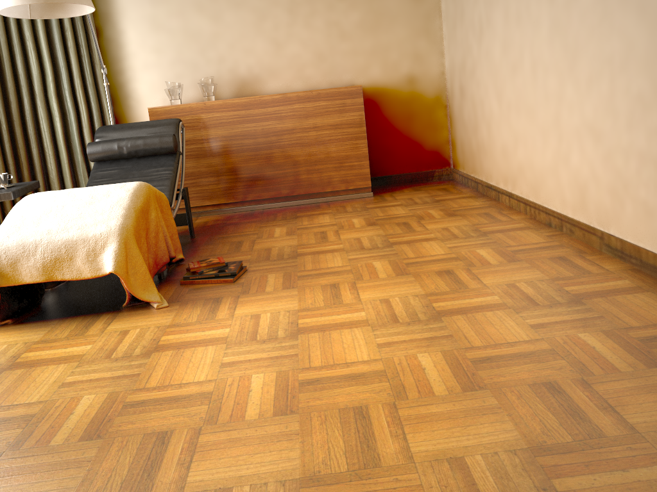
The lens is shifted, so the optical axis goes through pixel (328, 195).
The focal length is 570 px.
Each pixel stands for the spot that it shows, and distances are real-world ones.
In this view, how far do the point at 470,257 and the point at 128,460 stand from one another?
71.4 inches

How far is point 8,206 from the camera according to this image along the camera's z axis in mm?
4054

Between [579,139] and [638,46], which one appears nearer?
[638,46]

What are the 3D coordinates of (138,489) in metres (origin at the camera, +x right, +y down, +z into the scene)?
(-0.43, 0.67, 1.28)

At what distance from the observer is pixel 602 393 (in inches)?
57.7

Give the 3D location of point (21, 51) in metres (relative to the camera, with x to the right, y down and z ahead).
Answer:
(-2.22, -1.04, 4.11)

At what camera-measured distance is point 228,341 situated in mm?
2043

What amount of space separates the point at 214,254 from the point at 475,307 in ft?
5.55

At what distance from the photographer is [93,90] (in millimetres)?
4468

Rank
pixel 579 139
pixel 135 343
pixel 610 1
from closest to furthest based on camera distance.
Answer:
pixel 135 343, pixel 610 1, pixel 579 139

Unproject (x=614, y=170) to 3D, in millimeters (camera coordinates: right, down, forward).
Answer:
(1229, -105, 2437)

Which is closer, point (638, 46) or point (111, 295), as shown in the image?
point (638, 46)

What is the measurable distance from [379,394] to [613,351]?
714 millimetres

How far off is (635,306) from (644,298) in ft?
0.29

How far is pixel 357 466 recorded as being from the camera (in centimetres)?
128

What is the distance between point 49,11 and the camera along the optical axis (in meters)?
3.09

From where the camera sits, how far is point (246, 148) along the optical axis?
4470 millimetres

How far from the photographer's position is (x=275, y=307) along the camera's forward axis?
2.34 meters

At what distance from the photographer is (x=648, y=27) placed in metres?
2.10

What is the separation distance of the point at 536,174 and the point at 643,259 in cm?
104

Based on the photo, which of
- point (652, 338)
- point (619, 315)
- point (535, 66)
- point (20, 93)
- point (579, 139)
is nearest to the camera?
point (652, 338)

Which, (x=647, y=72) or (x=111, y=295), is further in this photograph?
(x=111, y=295)

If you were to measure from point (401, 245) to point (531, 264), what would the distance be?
0.74 m
